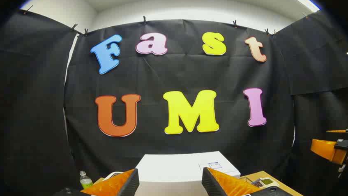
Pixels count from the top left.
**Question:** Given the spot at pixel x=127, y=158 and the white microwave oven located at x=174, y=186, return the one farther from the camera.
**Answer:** spot at pixel x=127, y=158

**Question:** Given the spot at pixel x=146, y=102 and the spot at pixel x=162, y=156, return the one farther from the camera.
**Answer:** spot at pixel x=146, y=102

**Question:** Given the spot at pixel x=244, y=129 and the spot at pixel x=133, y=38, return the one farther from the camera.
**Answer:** spot at pixel x=133, y=38

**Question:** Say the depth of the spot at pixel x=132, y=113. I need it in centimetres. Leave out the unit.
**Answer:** 73.9

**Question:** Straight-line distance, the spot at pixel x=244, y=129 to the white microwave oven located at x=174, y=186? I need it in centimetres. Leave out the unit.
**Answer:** 61.1

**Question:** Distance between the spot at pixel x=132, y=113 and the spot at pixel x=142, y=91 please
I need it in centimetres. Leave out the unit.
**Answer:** 16.6

